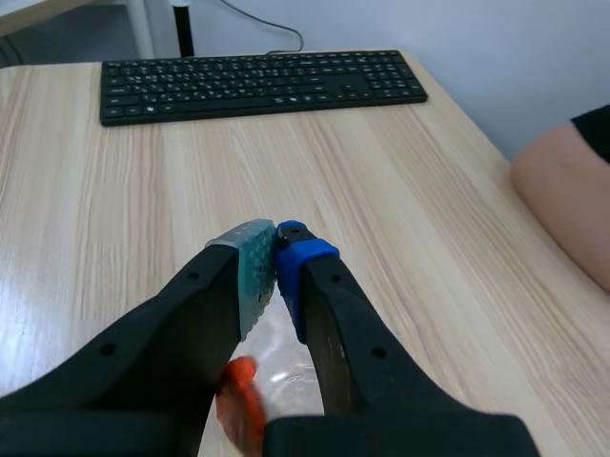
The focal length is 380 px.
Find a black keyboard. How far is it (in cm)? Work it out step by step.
Location: (192, 88)
Edges: (100, 94), (414, 76)
Apparent span = √((414 − 100)² + (94 − 76)²) = 315 px
Actual span ≈ 40.4 cm
Depth = focal length × actual span ÷ apparent span = 380 × 40.4 ÷ 315 = 48.7 cm
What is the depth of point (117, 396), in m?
0.059
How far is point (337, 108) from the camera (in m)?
0.477
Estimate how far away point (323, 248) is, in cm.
10.5
